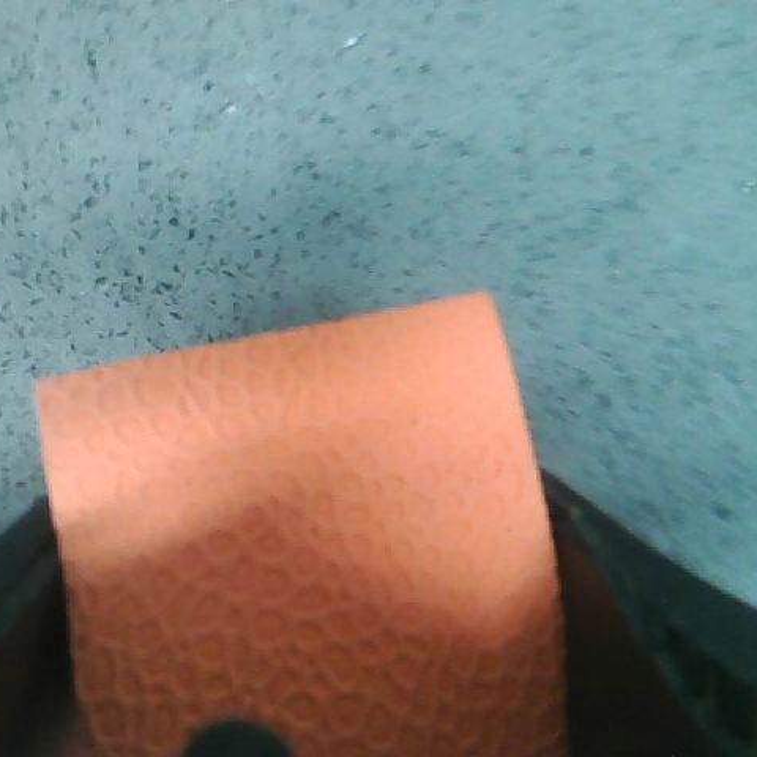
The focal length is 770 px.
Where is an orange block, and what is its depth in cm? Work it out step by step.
Location: (300, 516)
Endpoints: (68, 590), (547, 520)
Span in pixels = sqrt((547 - 68)^2 + (590 - 520)^2) = 484 px
Real span: about 5.8 cm
Distance from the camera = focal length * real span / span in pixels = 770 * 5.8 / 484 = 9.2 cm
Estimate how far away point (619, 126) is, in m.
0.196
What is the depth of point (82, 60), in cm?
19.3
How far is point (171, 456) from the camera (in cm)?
9.5
